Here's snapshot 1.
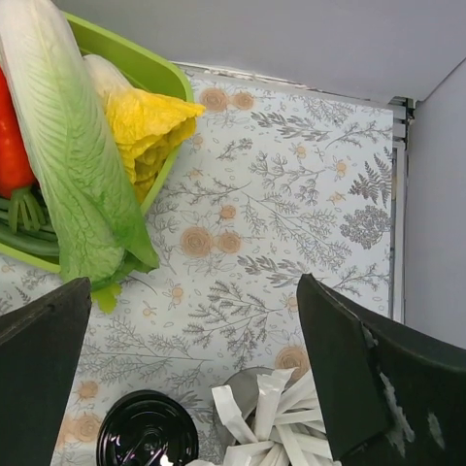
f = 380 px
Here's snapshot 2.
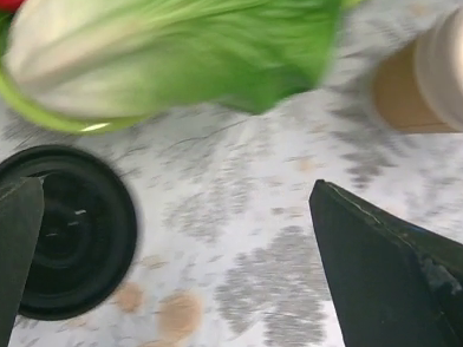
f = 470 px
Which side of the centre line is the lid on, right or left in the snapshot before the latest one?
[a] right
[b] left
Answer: b
